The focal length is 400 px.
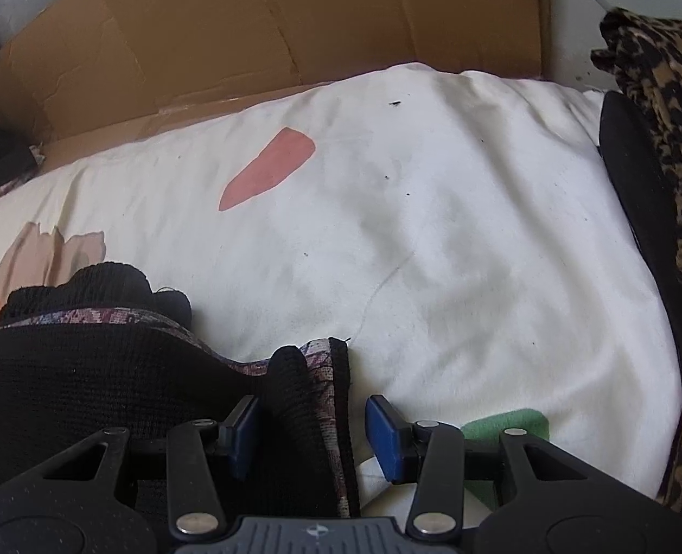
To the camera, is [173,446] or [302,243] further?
[302,243]

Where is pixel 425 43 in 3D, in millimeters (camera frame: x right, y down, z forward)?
(70, -191, 284)

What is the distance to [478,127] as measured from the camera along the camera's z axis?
21.1 centimetres

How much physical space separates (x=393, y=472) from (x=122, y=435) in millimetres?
64

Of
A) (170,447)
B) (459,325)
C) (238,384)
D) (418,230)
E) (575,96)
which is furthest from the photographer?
(575,96)

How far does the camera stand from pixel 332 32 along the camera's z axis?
301 millimetres

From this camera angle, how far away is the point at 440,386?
14.2 cm

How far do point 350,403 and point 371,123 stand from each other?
180mm

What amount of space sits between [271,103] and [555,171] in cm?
22.9

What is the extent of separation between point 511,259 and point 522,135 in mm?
85

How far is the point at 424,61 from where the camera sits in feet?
0.974

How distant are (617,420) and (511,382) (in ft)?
0.143

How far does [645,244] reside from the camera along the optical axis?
0.135m

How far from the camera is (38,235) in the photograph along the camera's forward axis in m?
0.302

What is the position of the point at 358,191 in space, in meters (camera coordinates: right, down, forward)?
(0.010, -0.047, 0.217)

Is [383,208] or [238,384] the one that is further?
[383,208]

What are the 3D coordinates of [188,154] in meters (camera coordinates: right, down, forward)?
(-0.121, -0.101, 0.298)

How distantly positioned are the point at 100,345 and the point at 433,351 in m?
0.129

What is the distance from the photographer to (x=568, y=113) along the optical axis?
20.7 cm

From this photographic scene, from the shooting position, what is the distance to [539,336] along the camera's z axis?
144 mm

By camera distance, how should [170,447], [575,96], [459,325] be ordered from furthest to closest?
[575,96] > [459,325] > [170,447]

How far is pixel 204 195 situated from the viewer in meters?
0.257
